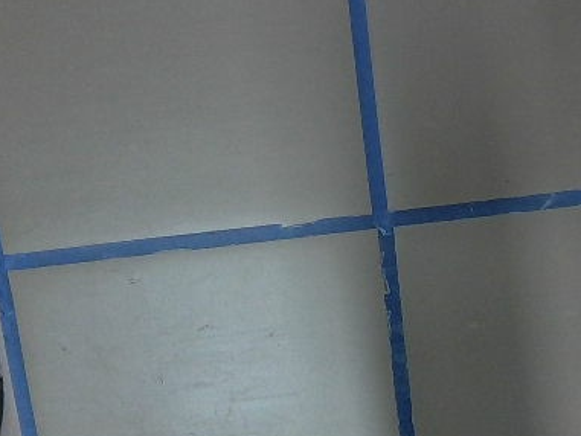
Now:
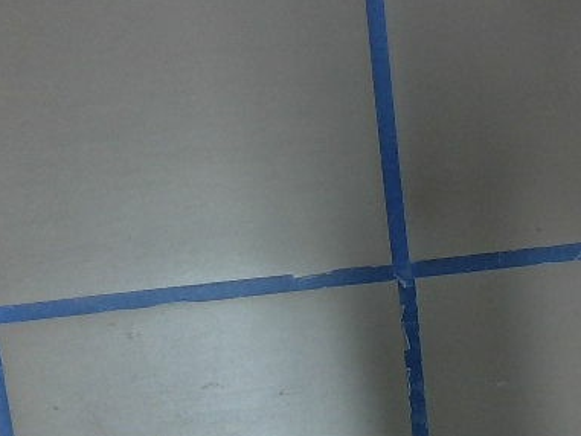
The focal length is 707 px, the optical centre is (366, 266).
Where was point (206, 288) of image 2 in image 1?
[201, 237]
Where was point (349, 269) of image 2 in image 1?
[333, 218]
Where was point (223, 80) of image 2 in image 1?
[215, 44]
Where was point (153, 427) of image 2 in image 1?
[153, 367]
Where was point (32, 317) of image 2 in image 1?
[42, 265]
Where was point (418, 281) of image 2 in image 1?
[396, 229]
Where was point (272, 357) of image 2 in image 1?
[262, 301]
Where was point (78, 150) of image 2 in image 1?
[83, 109]
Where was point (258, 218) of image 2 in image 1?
[248, 172]
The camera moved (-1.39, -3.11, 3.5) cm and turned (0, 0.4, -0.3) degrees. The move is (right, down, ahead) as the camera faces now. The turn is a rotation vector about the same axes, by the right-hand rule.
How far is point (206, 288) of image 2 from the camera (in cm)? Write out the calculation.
Match in image 1: (201, 237)
Lens distortion: small
Without the rotation = (201, 237) rotated by (0, -0.4, 0.3) degrees = (196, 236)
Disparity in y = 236 - 288 = -52 px
Pixels from centre = 236 - 266 = -30 px
Depth = (focal length · move down - pixels from centre · move ahead) / disparity = (707 · (-3.11) - (-30) · 3.5) / (-52) = (-2198.77 - (-105)) / (-52) = -2093.77 / (-52) = 40.3 cm
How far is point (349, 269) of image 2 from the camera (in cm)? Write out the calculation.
Match in image 1: (333, 218)
Lens distortion: small
Without the rotation = (333, 218) rotated by (0, -0.4, 0.3) degrees = (328, 218)
Disparity in y = 218 - 269 = -51 px
Pixels from centre = 218 - 266 = -48 px
Depth = (focal length · move down - pixels from centre · move ahead) / disparity = (707 · (-3.11) - (-48) · 3.5) / (-51) = (-2198.77 - (-168)) / (-51) = -2030.77 / (-51) = 39.8 cm
